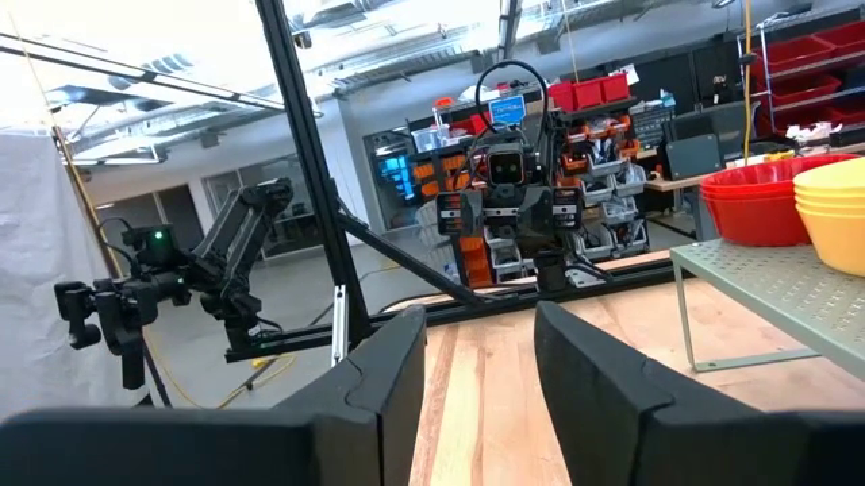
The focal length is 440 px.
Where's the yellow bowl at pixel (835, 231) relative to the claw, left or right?
Right.
Where's the red bowl at pixel (754, 222) relative to the claw, left or right?
Right.
How much more forward travel do the fingers need to be level with the yellow bowl at pixel (835, 231)?
15.3 cm.
How far past the fingertips, in the pointing direction, is the red bowl at pixel (754, 222)?
26.0 cm.
